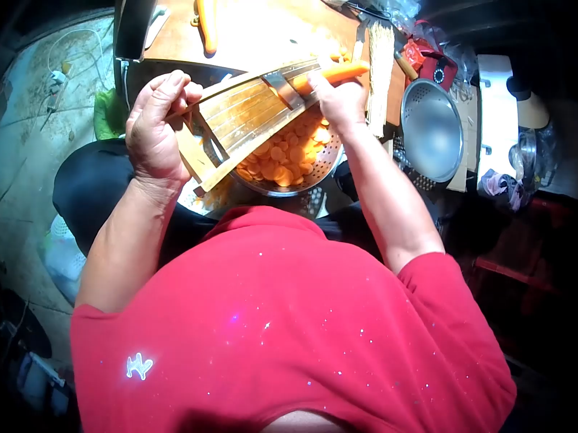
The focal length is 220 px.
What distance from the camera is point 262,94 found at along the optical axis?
283 mm

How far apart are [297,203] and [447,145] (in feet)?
2.10

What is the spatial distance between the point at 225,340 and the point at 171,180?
5.95 inches

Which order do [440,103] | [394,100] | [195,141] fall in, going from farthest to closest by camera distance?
1. [440,103]
2. [394,100]
3. [195,141]

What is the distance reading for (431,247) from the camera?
245 mm

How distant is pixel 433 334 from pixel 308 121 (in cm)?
52.3

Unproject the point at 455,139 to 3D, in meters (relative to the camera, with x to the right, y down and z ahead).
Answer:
(0.647, -0.295, 0.649)

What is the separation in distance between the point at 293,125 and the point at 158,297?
473mm

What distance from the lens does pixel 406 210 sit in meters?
0.27

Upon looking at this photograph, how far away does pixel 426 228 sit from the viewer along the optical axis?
262 millimetres

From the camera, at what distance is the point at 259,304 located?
0.16 metres

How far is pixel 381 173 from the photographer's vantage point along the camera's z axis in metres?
0.29

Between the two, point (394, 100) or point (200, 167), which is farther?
point (394, 100)

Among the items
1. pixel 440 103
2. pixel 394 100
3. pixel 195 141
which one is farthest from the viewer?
pixel 440 103

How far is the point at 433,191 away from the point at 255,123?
0.85m

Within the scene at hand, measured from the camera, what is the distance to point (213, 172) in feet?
0.71

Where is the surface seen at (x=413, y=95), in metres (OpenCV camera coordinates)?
(0.462, -0.451, 0.642)

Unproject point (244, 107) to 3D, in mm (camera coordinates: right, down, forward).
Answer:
(-58, -138, 257)

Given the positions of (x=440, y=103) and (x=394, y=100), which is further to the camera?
(x=440, y=103)

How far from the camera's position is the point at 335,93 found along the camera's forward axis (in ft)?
0.96

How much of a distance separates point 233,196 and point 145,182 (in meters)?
0.53

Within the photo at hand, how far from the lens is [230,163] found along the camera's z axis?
0.759 ft
